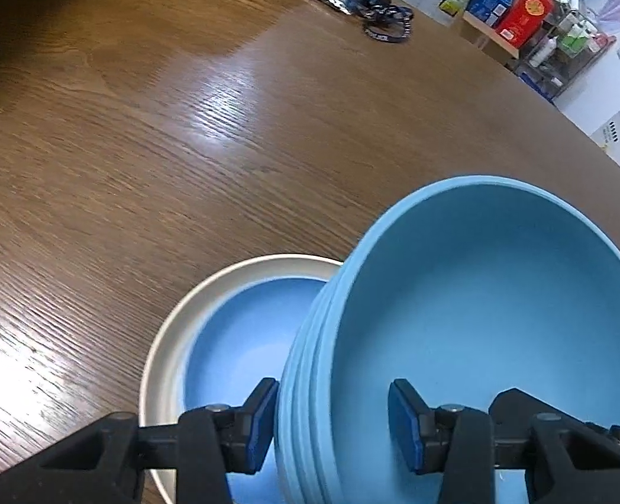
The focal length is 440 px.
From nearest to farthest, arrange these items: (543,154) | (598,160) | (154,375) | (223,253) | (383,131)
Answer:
1. (154,375)
2. (223,253)
3. (383,131)
4. (543,154)
5. (598,160)

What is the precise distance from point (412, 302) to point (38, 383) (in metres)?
0.217

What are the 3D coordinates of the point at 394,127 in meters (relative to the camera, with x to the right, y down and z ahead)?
(0.085, -0.128, 0.434)

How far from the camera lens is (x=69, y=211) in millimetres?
276

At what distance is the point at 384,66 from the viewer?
485 millimetres

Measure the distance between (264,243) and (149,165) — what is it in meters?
0.107

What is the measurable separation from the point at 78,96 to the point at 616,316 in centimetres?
39.9

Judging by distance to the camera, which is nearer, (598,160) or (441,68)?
(441,68)

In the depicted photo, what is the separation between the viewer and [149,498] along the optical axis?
21.2 centimetres

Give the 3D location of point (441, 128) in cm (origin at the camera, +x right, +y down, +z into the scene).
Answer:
(14.4, -13.9, 46.4)

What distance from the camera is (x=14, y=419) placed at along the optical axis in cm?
20.4

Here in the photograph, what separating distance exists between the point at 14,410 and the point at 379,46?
0.523 m

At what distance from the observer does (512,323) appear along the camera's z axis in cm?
17.7

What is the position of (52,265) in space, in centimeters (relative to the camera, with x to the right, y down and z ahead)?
(-16.9, 0.6, 25.6)

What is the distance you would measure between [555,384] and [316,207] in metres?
0.227

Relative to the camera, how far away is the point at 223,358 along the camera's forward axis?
0.816 ft

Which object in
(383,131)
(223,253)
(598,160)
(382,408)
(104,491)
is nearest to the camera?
(104,491)

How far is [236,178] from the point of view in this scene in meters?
0.337

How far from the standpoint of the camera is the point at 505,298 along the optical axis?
0.175 meters

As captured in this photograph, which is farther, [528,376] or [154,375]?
[154,375]

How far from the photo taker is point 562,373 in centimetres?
17.0

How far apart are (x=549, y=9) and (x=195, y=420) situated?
2037 mm

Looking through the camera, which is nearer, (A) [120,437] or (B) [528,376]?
(A) [120,437]
